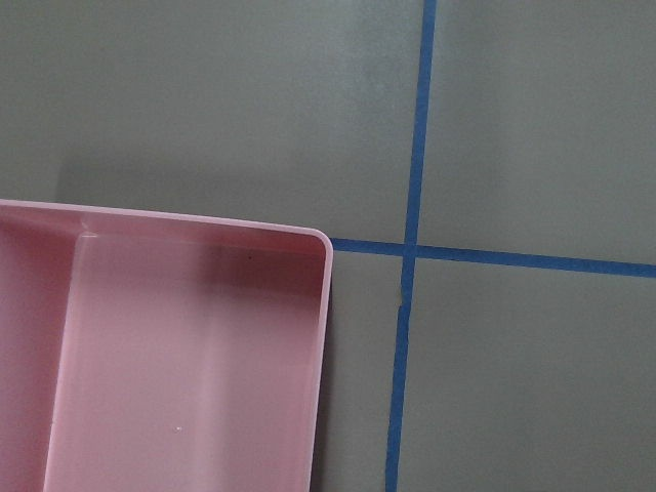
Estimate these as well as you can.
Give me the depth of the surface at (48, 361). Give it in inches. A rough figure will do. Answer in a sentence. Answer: The distance between the camera and the surface at (48, 361) comes out to 16 inches.
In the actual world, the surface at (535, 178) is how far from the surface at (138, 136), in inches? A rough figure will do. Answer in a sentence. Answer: Measured in 3D, the distance from the surface at (535, 178) to the surface at (138, 136) is 13 inches.
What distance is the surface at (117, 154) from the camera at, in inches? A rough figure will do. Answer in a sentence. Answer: From the lens, the surface at (117, 154) is about 17 inches away.
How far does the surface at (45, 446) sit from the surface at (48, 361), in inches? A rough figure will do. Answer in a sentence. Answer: A string stretched from the surface at (48, 361) to the surface at (45, 446) would measure 3 inches.
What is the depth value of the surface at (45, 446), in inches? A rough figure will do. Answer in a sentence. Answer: The surface at (45, 446) is at a depth of 16 inches.
